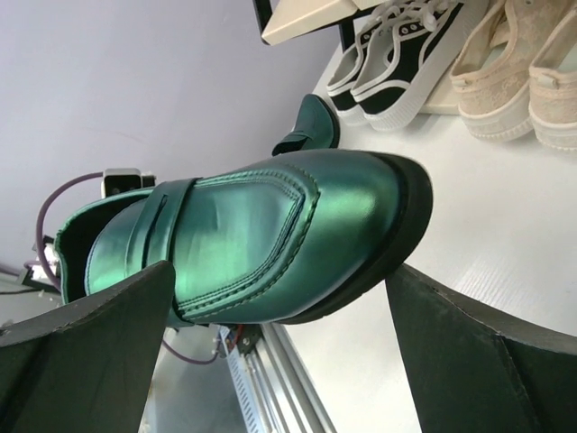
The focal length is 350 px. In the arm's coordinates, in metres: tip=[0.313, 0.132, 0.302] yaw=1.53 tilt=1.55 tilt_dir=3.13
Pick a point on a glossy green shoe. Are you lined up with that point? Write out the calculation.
Glossy green shoe: pixel (293, 241)
Going straight down, the gripper lands at: (279, 267)
Gap right in the picture ≈ 0.015 m
Gap up in the picture ≈ 0.005 m
Picture right, in the arm's axes = (cos(yaw), sin(yaw)) = (cos(1.53), sin(1.53)) = (0.041, 0.999)
Picture up, in the arm's axes = (-sin(yaw), cos(yaw)) = (-0.999, 0.041)
Move = gap right × picture right + gap up × picture up = 0.015 × (0.041, 0.999) + 0.005 × (-0.999, 0.041) = (-0.004, 0.015) m
Target = tip + move = (0.313, 0.132) + (-0.004, 0.015) = (0.309, 0.147) m
Distance to move = √((-0.004)² + 0.015²) = 0.016 m
Lined up (within 0.02 m)? 0.016 < 0.02, so yes
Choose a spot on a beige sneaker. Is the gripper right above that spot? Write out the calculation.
Beige sneaker: pixel (547, 121)
Going straight down, the gripper lands at: (279, 267)
Gap right in the picture ≈ 0.102 m
Gap up in the picture ≈ 0.170 m
Picture right, in the arm's axes = (cos(yaw), sin(yaw)) = (cos(1.53), sin(1.53)) = (0.041, 0.999)
Picture up, in the arm's axes = (-sin(yaw), cos(yaw)) = (-0.999, 0.041)
Move = gap right × picture right + gap up × picture up = 0.102 × (0.041, 0.999) + 0.170 × (-0.999, 0.041) = (-0.166, 0.109) m
Target = tip + move = (0.313, 0.132) + (-0.166, 0.109) = (0.147, 0.241) m
Distance to move = √((-0.166)² + 0.109²) = 0.199 m
Lined up (within 0.02 m)? 0.199 ≥ 0.02, so no
